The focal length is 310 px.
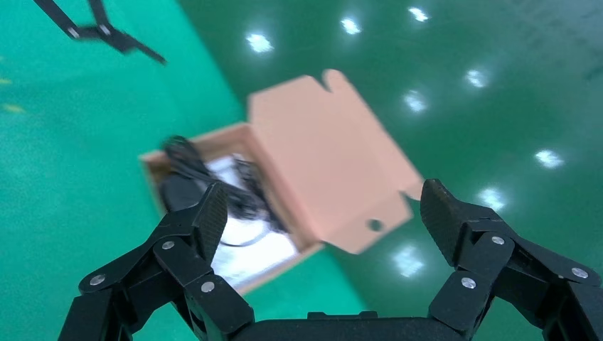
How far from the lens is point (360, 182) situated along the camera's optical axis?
0.545m

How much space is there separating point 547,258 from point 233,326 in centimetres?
9.3

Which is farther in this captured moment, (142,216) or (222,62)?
(222,62)

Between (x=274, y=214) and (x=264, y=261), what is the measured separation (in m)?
0.082

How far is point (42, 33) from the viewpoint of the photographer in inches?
22.24

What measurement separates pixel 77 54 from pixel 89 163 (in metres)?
0.237

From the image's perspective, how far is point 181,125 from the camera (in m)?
0.563

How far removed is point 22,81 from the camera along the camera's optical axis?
0.510 metres

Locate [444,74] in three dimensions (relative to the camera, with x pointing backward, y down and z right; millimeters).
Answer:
(-735, -238, 335)

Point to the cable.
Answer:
[234,188]

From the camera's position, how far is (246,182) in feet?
1.788

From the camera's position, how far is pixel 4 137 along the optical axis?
0.461 meters

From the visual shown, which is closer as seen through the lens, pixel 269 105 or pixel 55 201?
pixel 55 201

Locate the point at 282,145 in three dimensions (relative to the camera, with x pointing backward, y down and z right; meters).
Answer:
(-0.534, -0.049, -0.036)

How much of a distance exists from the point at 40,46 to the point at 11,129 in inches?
7.15

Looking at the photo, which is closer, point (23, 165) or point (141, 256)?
point (141, 256)

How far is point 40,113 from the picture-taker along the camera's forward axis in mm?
495

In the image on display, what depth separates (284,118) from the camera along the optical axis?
563 mm

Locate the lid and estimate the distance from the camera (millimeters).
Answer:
(333, 156), 554 millimeters
